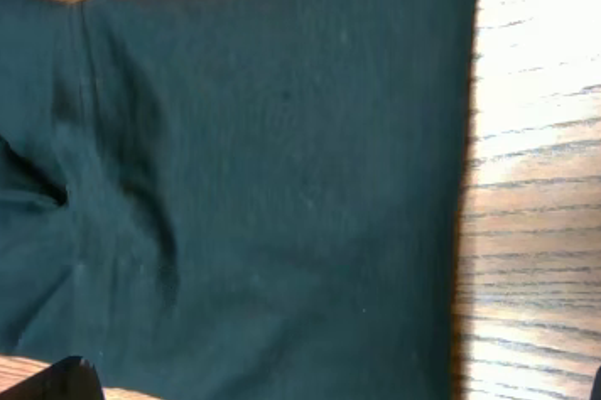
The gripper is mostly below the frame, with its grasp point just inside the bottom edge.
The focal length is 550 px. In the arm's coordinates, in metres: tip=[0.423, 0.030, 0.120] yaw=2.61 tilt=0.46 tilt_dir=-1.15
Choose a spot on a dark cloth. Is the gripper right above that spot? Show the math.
Dark cloth: at (149, 167)
Spot straight below the gripper: (471, 228)
Offset right in the image: about -0.149 m
Offset up in the image: about 0.016 m
Image right, in the arm's axes = (cos(yaw), sin(yaw)) = (cos(2.61), sin(2.61)) = (-0.862, 0.507)
Image up, in the arm's axes = (-sin(yaw), cos(yaw)) = (-0.507, -0.862)
Move = offset right * image right + offset up * image up = -0.149 * (-0.862, 0.507) + 0.016 * (-0.507, -0.862) = (0.120, -0.089) m
Target = tip + move = (0.423, 0.030) + (0.120, -0.089) = (0.543, -0.059) m
Length of the move = sqrt(0.120^2 + (-0.089)^2) = 0.149 m
Lined up (within 0.02 m)? 0.149 >= 0.02, so no
